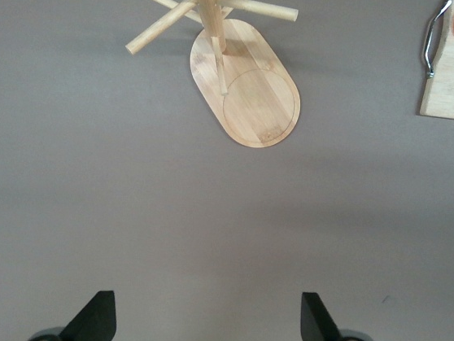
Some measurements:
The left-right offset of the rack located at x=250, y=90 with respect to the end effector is 0.05m right.
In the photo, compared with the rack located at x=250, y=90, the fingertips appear lower.
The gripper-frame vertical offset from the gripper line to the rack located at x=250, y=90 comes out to 0.20m up.
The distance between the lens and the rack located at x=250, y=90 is 0.52m.
